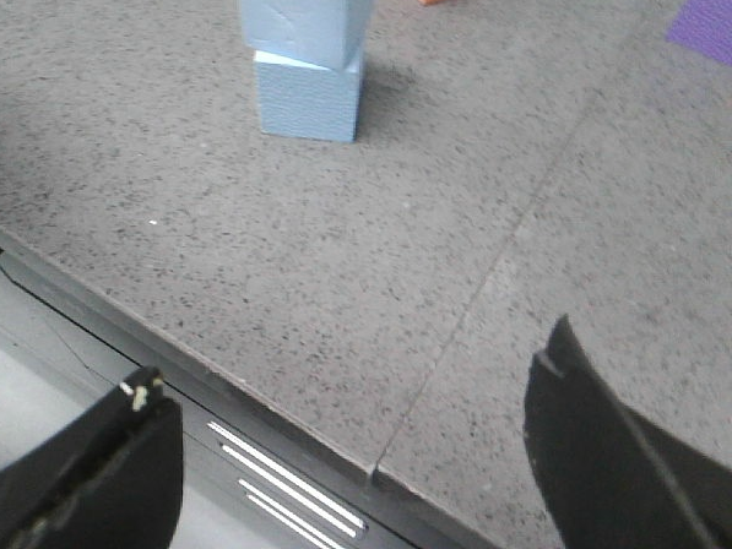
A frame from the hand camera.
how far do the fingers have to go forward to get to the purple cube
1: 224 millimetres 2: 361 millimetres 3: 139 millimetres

2: 361 millimetres

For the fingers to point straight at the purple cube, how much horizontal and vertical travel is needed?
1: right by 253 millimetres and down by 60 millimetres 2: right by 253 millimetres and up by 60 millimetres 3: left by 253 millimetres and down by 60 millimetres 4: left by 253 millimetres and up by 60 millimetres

2: right by 253 millimetres and up by 60 millimetres

